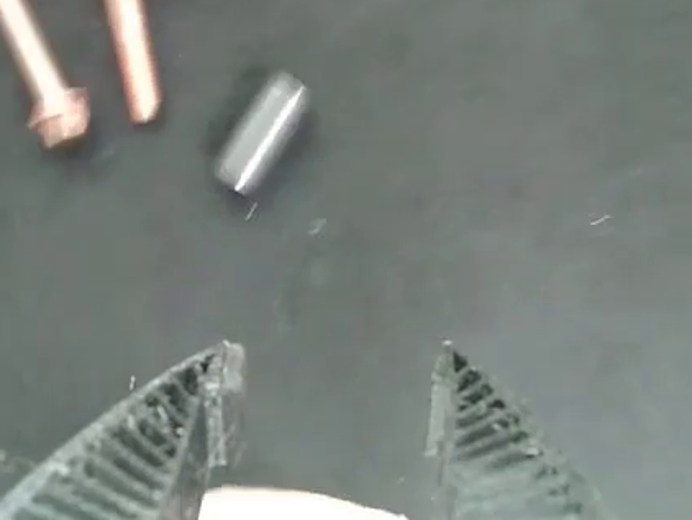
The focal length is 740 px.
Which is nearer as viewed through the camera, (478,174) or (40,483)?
(40,483)

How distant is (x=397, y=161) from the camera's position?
9.74 inches

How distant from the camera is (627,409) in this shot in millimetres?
264

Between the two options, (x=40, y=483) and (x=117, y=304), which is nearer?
(x=40, y=483)

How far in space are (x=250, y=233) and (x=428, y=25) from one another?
0.290ft

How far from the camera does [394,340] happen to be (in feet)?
0.838

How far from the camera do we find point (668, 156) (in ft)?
0.830

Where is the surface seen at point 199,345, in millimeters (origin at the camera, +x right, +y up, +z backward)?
(-50, -29, -252)

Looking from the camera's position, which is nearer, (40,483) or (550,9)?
(40,483)

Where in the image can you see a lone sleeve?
(259, 128)

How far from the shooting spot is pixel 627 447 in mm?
265

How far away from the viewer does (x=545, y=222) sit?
253mm

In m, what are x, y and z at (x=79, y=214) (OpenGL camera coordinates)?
(-0.090, 0.015, -0.243)

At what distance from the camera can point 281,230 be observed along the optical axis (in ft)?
0.814

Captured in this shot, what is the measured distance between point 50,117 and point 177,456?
0.155 m

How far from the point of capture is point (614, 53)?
0.811 ft

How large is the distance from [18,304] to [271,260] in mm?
88

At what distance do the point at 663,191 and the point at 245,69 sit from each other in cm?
14.1
